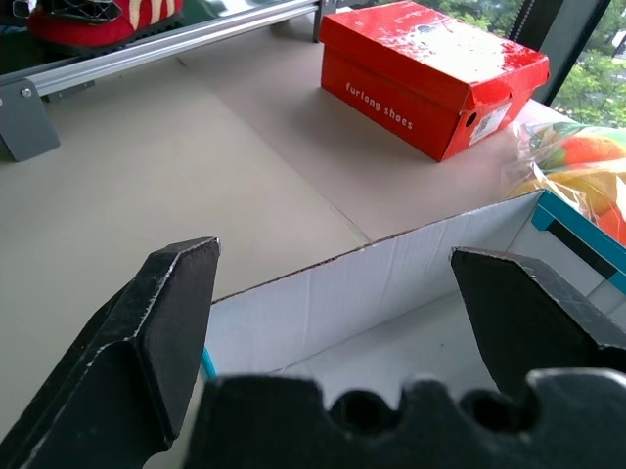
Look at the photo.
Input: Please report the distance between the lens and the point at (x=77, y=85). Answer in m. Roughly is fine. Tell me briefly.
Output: The camera sees the point at (x=77, y=85) at a depth of 0.34 m.
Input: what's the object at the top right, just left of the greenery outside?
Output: It's a red cardboard shoe box with a lid.
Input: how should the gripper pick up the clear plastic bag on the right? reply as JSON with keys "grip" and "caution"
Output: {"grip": "close gently around the bag and its contents", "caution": "thin plastic can slip or tear, so lift slowly"}
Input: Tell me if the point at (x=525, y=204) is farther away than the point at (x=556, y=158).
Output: nope
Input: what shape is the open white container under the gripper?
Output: It looks like a rectangular open-topped box with straight sides.
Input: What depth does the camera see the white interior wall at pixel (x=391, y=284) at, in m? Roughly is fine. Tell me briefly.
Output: The white interior wall at pixel (x=391, y=284) is at a depth of 0.23 m.
